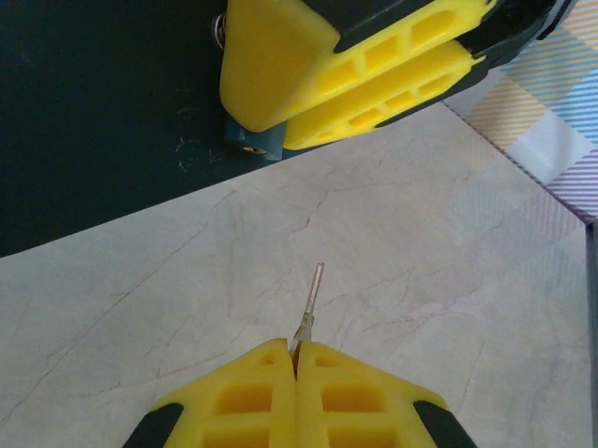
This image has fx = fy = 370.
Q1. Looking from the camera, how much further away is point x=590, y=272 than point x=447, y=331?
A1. 7.2 inches

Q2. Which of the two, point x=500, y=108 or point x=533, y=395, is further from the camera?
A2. point x=500, y=108

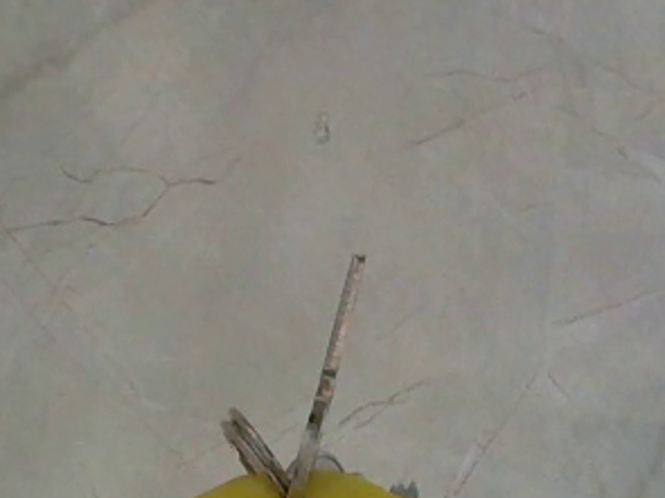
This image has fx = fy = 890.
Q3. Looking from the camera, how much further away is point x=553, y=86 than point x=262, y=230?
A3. 3.5 inches

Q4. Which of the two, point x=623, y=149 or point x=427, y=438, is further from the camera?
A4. point x=623, y=149

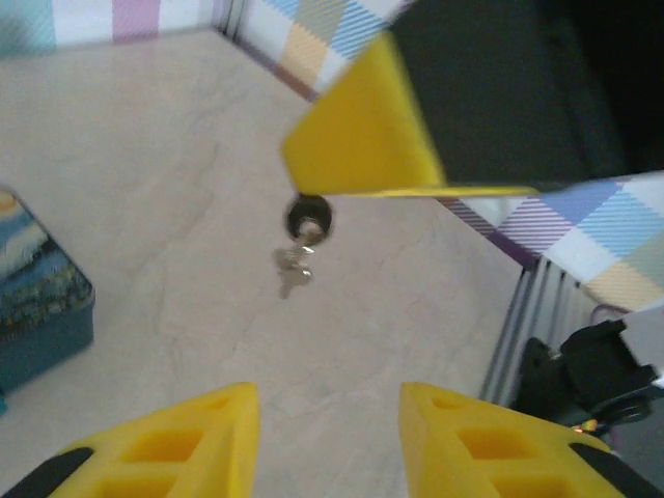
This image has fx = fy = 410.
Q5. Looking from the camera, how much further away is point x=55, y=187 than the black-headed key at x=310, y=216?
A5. 12.2 inches

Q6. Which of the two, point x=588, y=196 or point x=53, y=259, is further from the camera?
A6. point x=588, y=196

